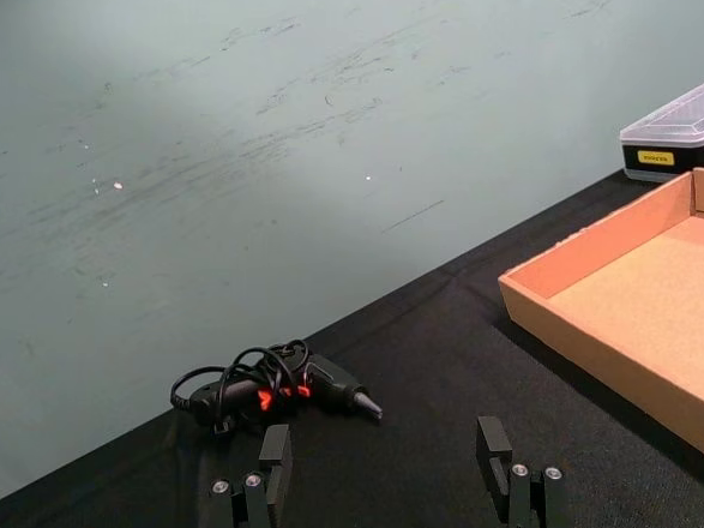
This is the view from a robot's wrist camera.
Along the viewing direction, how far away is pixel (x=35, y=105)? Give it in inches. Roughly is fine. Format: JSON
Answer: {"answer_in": 22}
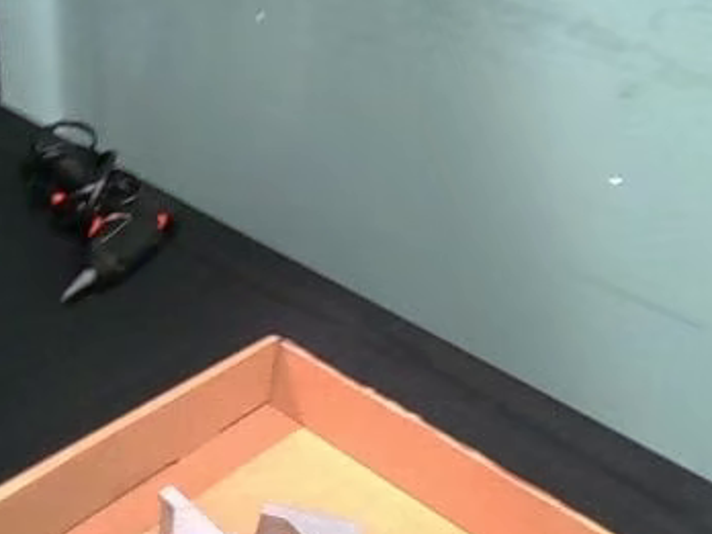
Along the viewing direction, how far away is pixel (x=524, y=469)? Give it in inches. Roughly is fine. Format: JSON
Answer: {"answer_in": 16}
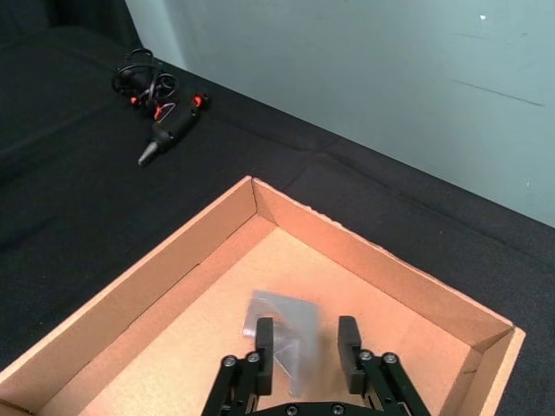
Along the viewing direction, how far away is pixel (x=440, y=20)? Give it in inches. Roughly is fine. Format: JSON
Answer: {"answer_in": 19}
